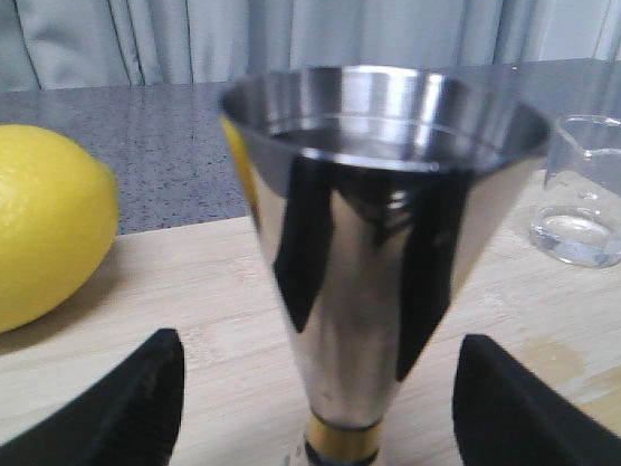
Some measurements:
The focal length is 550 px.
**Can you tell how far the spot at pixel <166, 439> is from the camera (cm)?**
10.3

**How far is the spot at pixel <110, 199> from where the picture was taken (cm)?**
20.6

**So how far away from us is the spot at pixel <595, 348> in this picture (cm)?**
21.3

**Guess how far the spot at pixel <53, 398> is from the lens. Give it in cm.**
17.7

